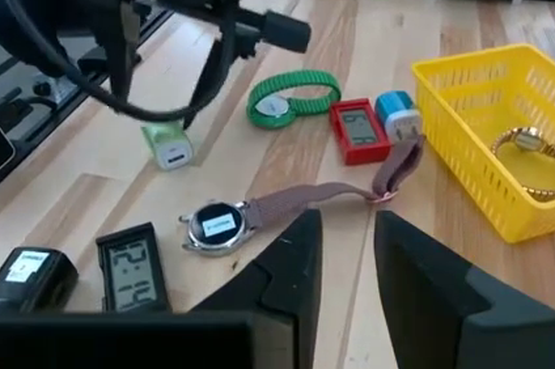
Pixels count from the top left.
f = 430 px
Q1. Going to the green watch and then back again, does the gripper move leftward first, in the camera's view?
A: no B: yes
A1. B

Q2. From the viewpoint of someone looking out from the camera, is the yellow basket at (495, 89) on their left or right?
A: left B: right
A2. B

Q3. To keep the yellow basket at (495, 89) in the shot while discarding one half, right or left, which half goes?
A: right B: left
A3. B

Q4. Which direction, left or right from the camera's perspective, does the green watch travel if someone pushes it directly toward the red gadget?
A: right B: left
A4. A

